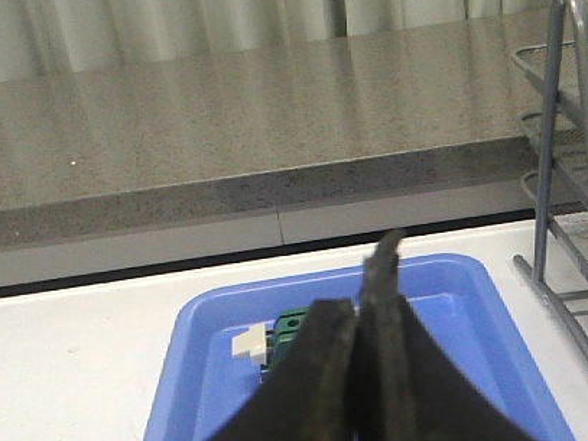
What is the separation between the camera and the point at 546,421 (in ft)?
1.402

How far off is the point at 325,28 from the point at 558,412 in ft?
2.964

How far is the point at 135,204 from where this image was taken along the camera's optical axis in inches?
28.23

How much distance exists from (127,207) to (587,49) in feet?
1.549

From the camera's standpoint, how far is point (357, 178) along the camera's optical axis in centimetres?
70.6

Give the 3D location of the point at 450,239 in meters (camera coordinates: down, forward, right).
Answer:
(0.019, 0.715, 0.159)

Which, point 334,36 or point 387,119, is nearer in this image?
point 387,119

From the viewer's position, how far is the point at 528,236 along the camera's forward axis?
692 millimetres

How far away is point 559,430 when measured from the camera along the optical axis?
418 mm

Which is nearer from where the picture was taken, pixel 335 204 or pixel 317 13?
pixel 335 204

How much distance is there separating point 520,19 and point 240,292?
2.580 feet

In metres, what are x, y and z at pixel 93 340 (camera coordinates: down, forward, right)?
(0.105, 0.657, -0.176)

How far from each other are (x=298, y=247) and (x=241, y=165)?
106mm

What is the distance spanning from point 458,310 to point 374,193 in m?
0.170

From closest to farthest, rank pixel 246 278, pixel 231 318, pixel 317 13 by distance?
pixel 231 318, pixel 246 278, pixel 317 13

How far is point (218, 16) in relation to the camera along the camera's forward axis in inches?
47.99

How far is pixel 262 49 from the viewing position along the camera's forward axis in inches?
47.80

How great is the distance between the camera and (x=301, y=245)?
2.463ft

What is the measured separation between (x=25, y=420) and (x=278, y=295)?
0.702ft

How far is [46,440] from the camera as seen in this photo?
1.797ft

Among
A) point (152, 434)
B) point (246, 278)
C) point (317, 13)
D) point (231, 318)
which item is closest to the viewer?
point (152, 434)

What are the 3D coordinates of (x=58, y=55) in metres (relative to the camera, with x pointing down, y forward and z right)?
(-0.286, 1.260, -0.405)
